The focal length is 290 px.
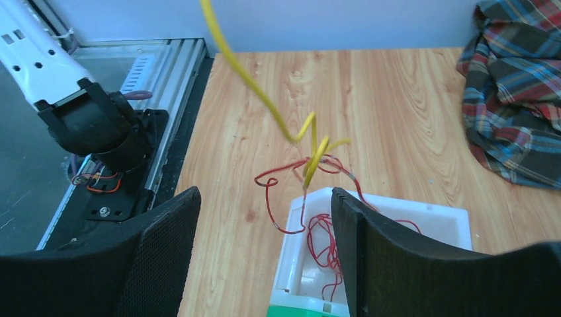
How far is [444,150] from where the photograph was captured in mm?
408

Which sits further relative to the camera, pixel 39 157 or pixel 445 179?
pixel 39 157

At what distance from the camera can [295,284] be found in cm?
29.0

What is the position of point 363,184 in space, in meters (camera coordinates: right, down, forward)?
(0.117, 0.038, 0.390)

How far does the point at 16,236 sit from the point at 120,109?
0.245m

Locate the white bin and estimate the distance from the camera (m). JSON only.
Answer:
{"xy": [403, 214], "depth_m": 0.290}

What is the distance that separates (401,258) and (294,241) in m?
0.258

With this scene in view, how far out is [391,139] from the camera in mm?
426

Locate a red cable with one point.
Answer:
(272, 181)

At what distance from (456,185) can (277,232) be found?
0.247m

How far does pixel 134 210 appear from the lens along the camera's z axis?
0.393 metres

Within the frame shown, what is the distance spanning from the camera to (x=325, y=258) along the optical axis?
1.103ft

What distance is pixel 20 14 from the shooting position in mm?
273

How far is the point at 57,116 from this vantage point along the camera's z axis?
300 mm

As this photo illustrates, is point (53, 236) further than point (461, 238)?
Yes

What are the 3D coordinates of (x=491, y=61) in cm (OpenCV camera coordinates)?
(34.4, -15.4, 45.3)

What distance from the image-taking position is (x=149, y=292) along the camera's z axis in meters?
0.088

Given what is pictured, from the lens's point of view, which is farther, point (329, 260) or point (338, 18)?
point (338, 18)
